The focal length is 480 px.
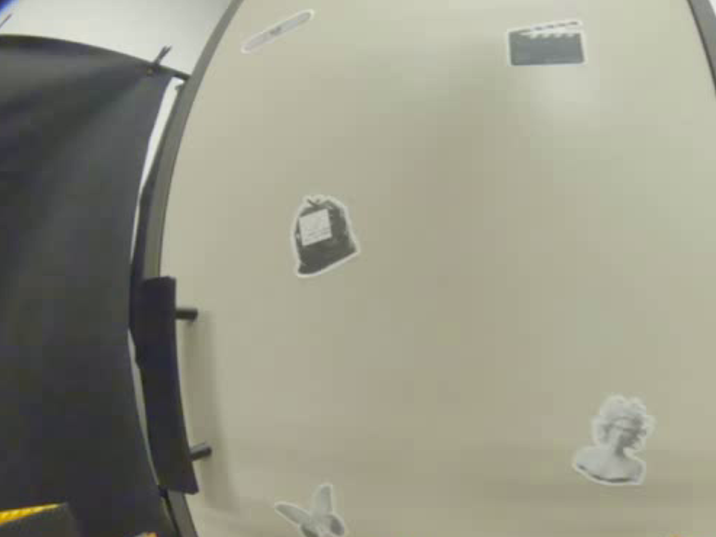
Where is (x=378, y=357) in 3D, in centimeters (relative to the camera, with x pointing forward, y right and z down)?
(24.5, 1.0, 5.3)

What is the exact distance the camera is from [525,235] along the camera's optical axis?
0.730 ft

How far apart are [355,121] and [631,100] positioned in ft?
0.522

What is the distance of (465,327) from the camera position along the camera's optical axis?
0.228 metres

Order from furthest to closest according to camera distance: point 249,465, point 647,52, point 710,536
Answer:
point 249,465 → point 647,52 → point 710,536

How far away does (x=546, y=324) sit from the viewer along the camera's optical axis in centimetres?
21.1

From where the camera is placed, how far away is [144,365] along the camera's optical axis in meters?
0.270

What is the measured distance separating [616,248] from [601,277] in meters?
0.019

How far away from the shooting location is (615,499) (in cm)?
18.0

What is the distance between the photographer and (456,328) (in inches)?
9.03

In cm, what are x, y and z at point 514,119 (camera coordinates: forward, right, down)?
(23.6, 7.7, -9.6)

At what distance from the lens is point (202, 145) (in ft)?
1.096

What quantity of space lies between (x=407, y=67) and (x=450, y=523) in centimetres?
30.7

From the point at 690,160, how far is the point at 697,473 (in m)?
0.191

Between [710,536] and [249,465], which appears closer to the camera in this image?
[710,536]

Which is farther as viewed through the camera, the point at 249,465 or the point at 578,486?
the point at 249,465

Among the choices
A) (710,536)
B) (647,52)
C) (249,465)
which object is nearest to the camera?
(710,536)

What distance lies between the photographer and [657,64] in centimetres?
21.0

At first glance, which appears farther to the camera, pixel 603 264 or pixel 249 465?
pixel 249 465

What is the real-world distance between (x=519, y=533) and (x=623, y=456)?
0.076 metres

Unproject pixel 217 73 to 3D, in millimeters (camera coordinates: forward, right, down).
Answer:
(352, -135, -189)

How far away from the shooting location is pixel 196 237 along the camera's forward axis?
12.43 inches

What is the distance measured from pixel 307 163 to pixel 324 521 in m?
0.246
